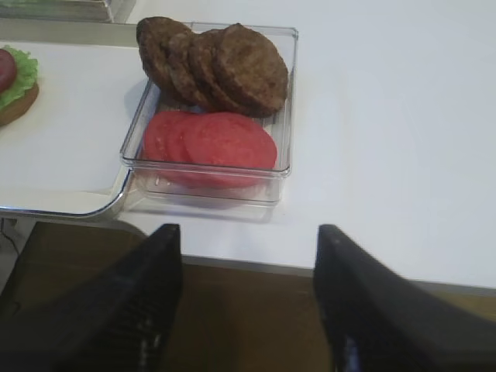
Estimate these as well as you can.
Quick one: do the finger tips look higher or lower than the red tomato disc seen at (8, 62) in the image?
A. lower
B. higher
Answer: A
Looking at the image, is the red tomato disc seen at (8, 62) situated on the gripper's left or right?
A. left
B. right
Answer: A
